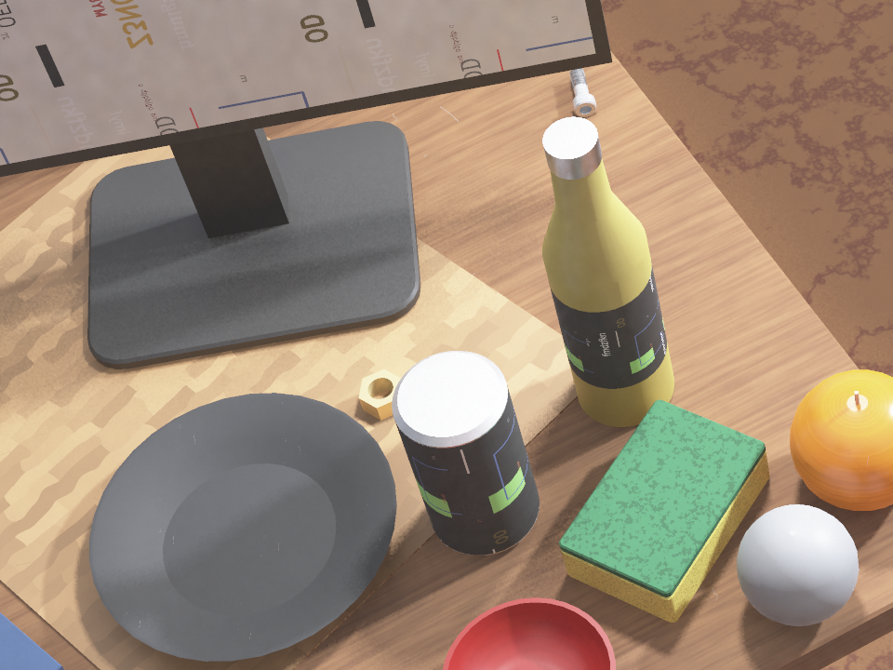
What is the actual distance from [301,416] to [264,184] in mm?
168

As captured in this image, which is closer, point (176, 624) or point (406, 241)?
point (176, 624)

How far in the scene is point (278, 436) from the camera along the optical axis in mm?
1522

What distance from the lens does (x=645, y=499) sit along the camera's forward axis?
4.648ft

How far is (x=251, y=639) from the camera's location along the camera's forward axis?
143.2 centimetres

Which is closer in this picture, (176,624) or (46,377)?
(176,624)

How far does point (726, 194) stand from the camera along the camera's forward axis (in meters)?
2.670

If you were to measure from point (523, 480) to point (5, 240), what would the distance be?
0.455m

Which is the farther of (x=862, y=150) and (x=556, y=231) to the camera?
(x=862, y=150)

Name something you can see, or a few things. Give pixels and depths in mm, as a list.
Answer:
- plate (243, 527): 1494 mm
- ball (797, 565): 1340 mm

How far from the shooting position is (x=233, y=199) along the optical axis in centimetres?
160.4

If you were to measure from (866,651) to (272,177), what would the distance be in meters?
0.963

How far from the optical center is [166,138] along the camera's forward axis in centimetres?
154.0

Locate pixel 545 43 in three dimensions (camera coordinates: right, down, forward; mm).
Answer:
(60, -177, 1498)

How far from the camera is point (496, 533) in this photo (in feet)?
4.703

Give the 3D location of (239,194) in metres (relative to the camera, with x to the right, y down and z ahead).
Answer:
(-0.134, -0.091, 1.600)

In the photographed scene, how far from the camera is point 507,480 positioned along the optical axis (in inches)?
55.30

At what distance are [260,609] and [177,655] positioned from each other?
59 millimetres
